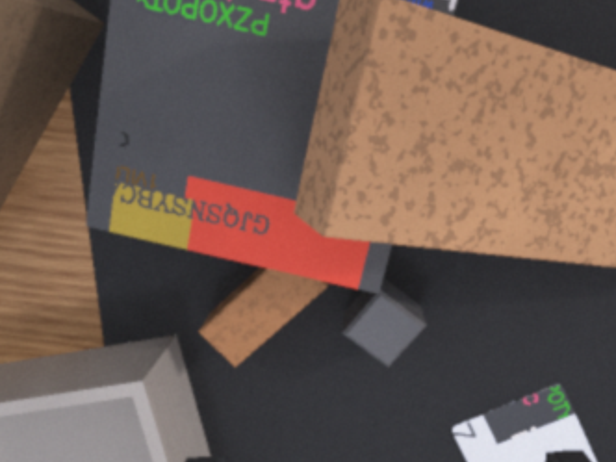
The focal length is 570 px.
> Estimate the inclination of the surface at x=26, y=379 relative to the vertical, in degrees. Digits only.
0
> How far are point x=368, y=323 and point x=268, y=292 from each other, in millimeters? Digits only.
42
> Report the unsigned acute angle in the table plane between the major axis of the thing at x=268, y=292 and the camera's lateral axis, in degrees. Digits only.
44
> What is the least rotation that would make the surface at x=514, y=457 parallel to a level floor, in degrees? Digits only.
0
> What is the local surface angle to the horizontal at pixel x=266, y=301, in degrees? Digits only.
0
